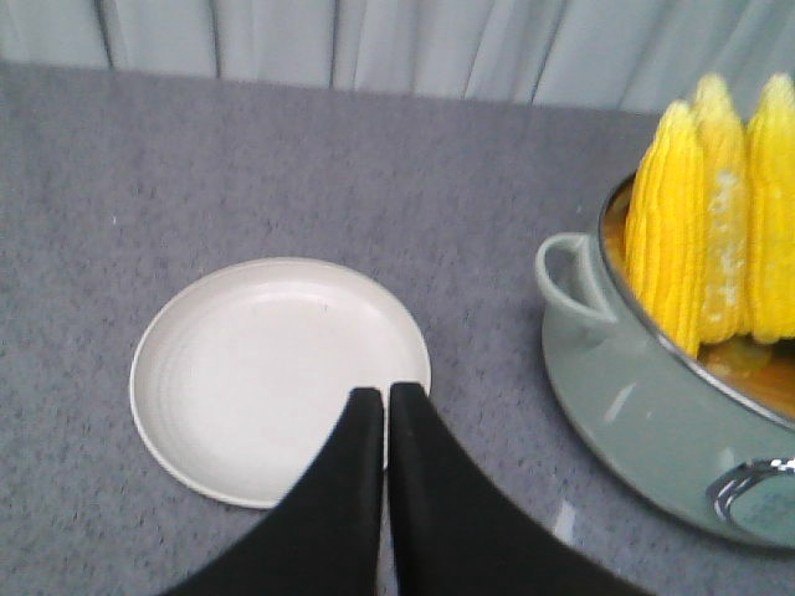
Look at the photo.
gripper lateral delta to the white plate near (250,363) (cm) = left by 9.0
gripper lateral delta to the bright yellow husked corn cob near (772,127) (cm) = right by 26.0
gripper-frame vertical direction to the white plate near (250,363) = down
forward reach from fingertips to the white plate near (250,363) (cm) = 28.4
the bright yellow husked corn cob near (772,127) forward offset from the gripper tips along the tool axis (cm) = 31.2
